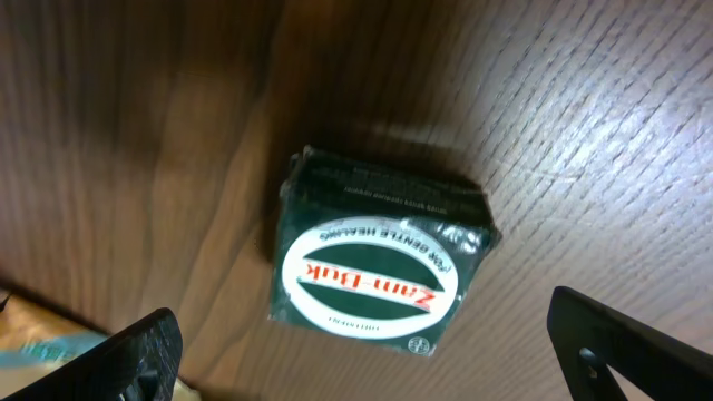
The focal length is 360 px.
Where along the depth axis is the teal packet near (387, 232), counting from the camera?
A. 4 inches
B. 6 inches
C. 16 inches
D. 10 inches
A
